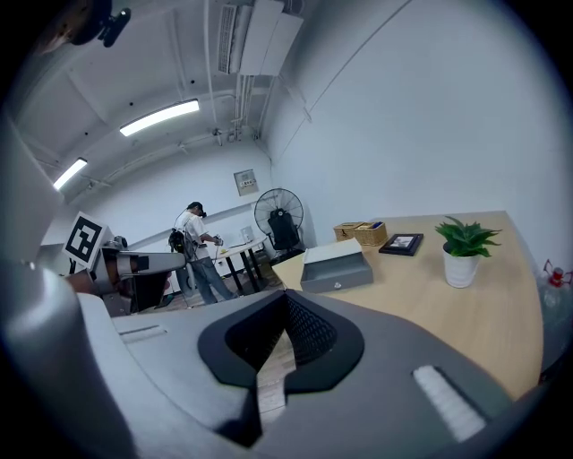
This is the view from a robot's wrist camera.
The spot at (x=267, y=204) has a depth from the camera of 233.6 cm.
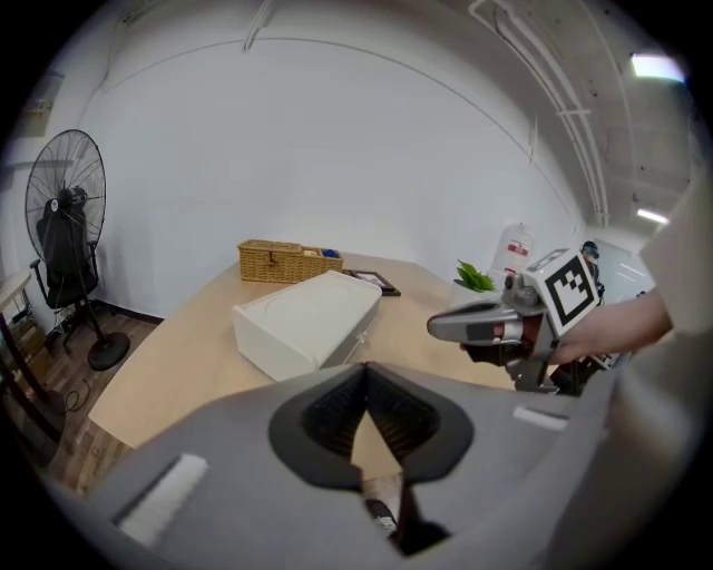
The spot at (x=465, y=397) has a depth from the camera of 5.5 cm.
